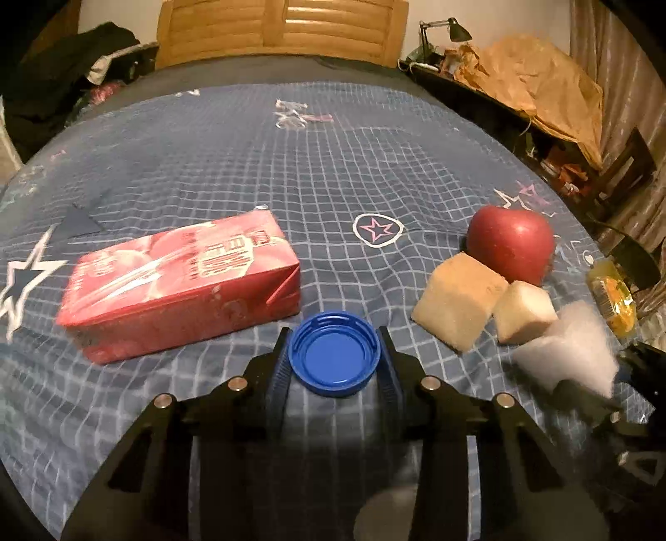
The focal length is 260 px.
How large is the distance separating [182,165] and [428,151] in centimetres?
31.4

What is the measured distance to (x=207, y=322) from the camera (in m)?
0.11

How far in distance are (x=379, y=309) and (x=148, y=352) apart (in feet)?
0.42

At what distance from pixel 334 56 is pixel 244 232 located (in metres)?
1.50

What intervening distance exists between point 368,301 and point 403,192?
136 mm

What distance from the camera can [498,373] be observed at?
124 millimetres

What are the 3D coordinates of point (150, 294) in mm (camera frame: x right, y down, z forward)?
(-81, 8, 90)

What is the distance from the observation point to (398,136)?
333 mm

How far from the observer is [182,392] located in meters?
0.09

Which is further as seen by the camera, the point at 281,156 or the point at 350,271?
the point at 281,156

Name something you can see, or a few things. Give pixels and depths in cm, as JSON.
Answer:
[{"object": "blue checked bedspread", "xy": [250, 167], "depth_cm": 22.9}, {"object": "round blue plastic bottle cap", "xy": [334, 353], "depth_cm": 11.5}, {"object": "red rectangular drink carton", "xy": [183, 283], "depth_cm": 9.7}]

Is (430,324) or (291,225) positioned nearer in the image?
(430,324)

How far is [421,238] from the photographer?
193mm

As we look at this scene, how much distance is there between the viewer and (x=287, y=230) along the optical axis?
7.02 inches

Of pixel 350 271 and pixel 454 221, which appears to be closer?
pixel 350 271

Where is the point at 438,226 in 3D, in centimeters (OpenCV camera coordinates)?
(8.9, -4.3, 20.7)

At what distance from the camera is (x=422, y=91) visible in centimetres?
79.3

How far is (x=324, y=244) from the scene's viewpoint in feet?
0.57
